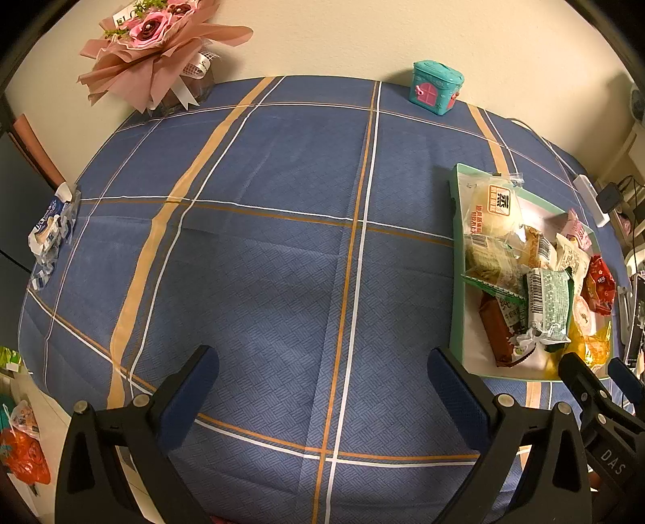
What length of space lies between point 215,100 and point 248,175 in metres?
0.282

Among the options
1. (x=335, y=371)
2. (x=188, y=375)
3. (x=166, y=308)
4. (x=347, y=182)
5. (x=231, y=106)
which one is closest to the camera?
(x=188, y=375)

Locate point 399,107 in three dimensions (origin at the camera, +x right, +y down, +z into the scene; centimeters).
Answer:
(13.2, -28.3, 33.0)

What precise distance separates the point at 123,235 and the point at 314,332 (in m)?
0.278

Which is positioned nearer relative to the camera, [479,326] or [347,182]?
[479,326]

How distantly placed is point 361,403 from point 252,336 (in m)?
0.104

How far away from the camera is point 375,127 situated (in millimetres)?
302

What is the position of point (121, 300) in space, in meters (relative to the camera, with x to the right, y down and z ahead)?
(-0.225, 0.027, 0.211)

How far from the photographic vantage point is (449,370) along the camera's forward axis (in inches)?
3.33

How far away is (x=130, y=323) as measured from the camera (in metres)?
0.201

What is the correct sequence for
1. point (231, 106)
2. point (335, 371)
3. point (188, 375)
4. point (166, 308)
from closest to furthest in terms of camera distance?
1. point (188, 375)
2. point (335, 371)
3. point (166, 308)
4. point (231, 106)

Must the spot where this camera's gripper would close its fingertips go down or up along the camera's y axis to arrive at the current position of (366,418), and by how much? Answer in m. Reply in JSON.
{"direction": "down", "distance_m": 0.076}

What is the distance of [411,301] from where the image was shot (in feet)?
0.676

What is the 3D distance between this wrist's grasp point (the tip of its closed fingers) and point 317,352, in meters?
0.066

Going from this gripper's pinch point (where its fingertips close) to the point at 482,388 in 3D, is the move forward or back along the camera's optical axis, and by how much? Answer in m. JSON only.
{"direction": "back", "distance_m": 0.062}

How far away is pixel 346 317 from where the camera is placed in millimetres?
202

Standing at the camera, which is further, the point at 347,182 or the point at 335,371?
the point at 347,182

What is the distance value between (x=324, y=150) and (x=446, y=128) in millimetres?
214

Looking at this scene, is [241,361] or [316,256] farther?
[316,256]

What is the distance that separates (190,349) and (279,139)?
0.278 metres

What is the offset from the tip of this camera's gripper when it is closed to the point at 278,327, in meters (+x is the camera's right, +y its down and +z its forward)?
(-0.035, 0.007, 0.070)

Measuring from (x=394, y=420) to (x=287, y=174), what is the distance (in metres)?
0.271

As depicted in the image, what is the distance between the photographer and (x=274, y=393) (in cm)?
17.9

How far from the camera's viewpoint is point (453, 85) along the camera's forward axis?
10.50 inches

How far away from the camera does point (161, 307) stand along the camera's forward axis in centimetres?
20.8

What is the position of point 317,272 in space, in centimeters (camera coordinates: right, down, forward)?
(-0.4, -0.4, 21.9)

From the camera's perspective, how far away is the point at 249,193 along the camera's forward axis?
259 mm
